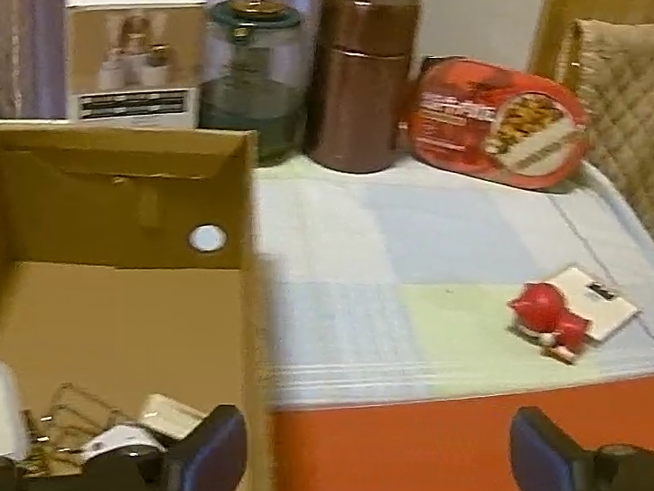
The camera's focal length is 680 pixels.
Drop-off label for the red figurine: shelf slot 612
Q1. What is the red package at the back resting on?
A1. A table with a checked cloth

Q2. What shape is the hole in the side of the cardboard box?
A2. Round

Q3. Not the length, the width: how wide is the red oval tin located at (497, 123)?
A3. ~13.0 centimetres

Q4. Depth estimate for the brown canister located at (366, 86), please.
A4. ~70.2 centimetres

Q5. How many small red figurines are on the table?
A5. Just one

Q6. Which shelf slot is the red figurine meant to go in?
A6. The red figurine should go in shelf slot 612.

